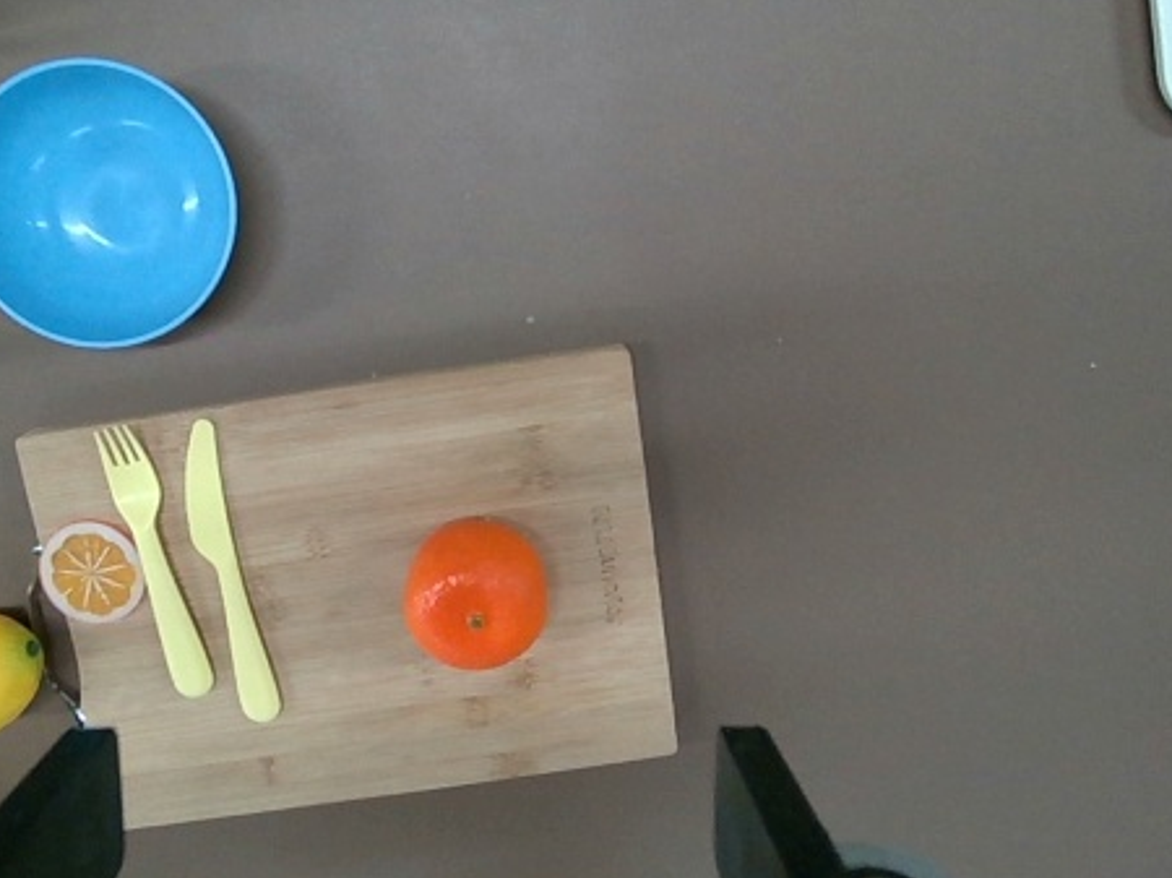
the orange at (472, 603) real width: 7 cm
the cutting board at (339, 475) real width: 32 cm
lens-to-cutting board at (339, 475) distance: 54 cm
